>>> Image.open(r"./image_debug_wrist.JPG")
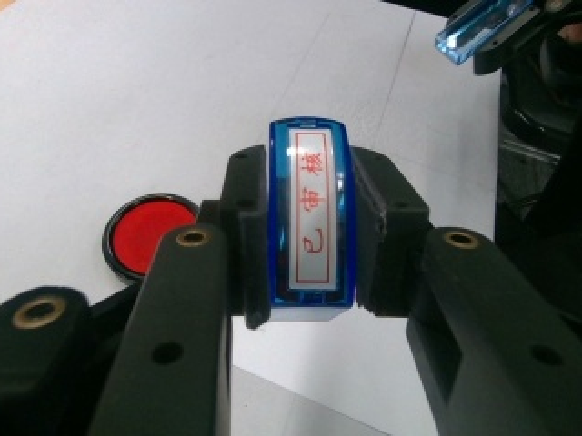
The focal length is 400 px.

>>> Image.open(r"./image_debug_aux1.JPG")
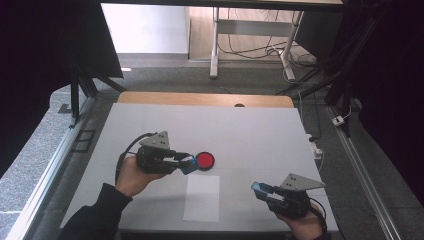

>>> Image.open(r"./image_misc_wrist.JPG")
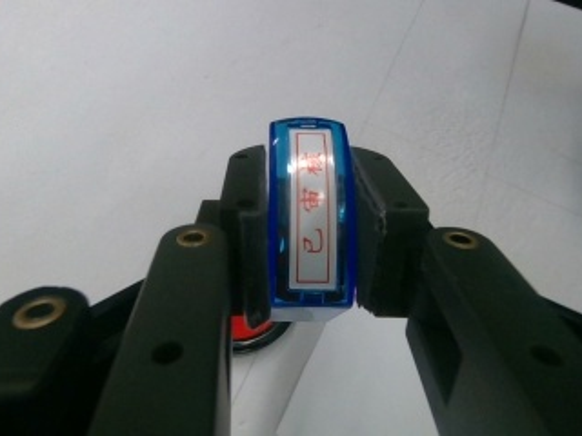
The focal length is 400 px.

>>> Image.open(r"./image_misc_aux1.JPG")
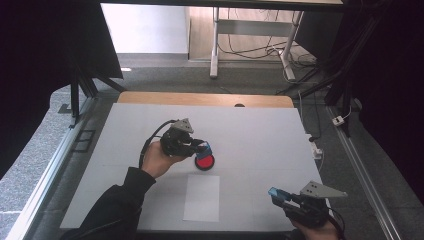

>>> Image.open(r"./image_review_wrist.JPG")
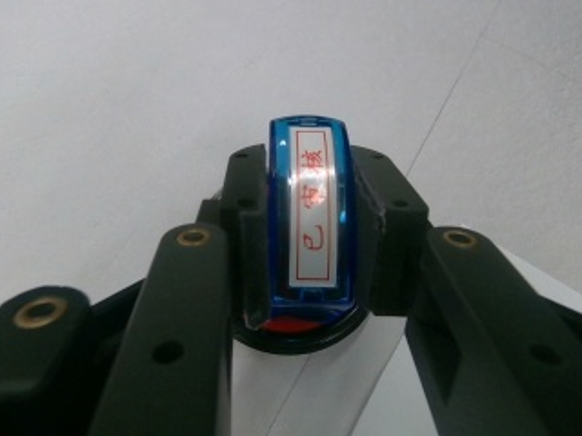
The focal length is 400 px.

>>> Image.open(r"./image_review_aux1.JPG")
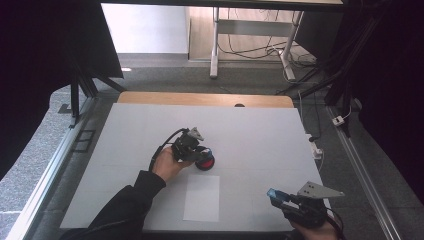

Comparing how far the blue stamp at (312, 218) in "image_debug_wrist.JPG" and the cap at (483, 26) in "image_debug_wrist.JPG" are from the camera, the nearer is the blue stamp.
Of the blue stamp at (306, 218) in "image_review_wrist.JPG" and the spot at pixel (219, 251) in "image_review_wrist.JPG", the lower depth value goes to the spot at pixel (219, 251) in "image_review_wrist.JPG".
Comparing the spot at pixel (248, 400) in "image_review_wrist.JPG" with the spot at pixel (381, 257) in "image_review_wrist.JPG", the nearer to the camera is the spot at pixel (381, 257) in "image_review_wrist.JPG".
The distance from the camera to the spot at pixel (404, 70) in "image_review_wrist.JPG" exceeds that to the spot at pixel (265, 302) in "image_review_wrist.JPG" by 4 inches.
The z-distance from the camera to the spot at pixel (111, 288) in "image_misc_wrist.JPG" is 8 inches.
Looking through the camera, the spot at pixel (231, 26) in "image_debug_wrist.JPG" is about 16 inches away.
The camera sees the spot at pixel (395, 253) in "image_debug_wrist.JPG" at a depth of 3 inches.
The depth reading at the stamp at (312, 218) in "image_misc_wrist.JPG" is 4 inches.
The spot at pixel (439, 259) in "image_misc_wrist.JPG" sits 3 inches from the camera.
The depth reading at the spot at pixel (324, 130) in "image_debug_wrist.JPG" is 4 inches.
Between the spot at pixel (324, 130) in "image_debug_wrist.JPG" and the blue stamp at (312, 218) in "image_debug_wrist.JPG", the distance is 1 inch.
